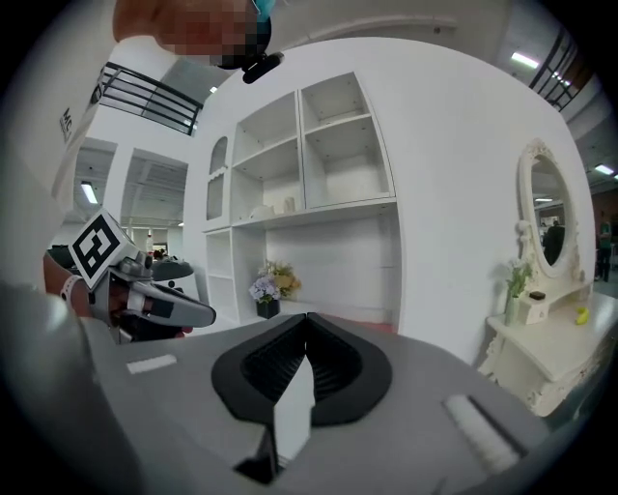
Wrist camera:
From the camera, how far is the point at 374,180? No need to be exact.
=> 68 cm
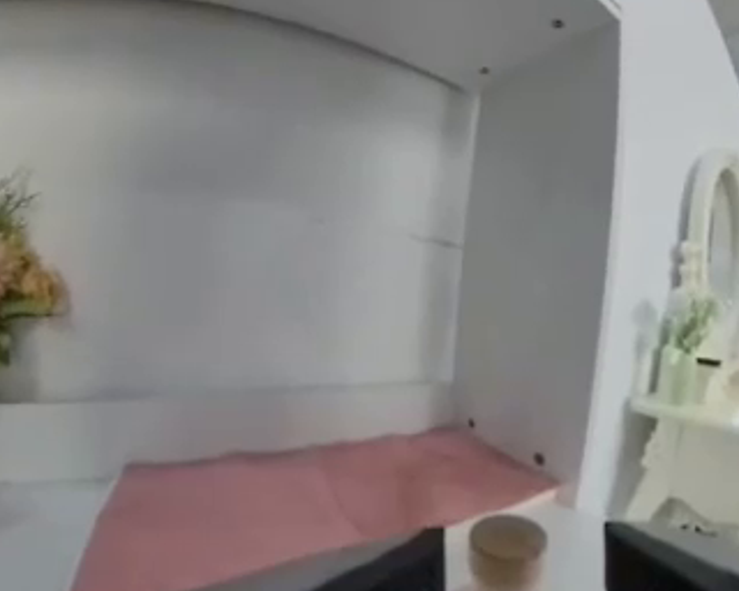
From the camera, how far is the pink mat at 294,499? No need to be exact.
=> 33 cm
